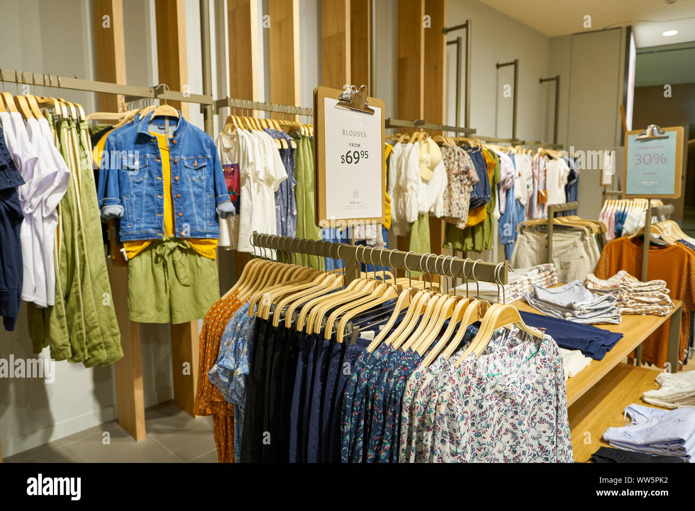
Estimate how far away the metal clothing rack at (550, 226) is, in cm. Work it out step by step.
Edge pixels: (576, 201), (546, 262)
True span ≈ 43.6 cm
Span in pixels = sqrt((576 - 546)^2 + (262 - 201)^2) = 68 px
Focal length ≈ 500 px
Distance = focal length * true span / span in pixels = 500 * 43.6 / 68 = 320.6 cm
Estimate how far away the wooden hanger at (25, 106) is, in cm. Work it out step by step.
Edge pixels: (18, 95), (28, 119)
True span ≈ 12.1 cm
Span in pixels = sqrt((28 - 18)^2 + (119 - 95)^2) = 26 px
Distance = focal length * true span / span in pixels = 500 * 12.1 / 26 = 232.7 cm
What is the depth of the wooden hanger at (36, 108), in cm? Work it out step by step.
Edge pixels: (28, 94), (40, 119)
True span ≈ 12.7 cm
Span in pixels = sqrt((40 - 28)^2 + (119 - 94)^2) = 28 px
Distance = focal length * true span / span in pixels = 500 * 12.7 / 28 = 226.8 cm
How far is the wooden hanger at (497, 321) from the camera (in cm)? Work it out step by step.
Edge pixels: (454, 364), (543, 335)
True span ≈ 23.8 cm
Span in pixels = sqrt((543 - 454)^2 + (364 - 335)^2) = 94 px
Distance = focal length * true span / span in pixels = 500 * 23.8 / 94 = 126.6 cm
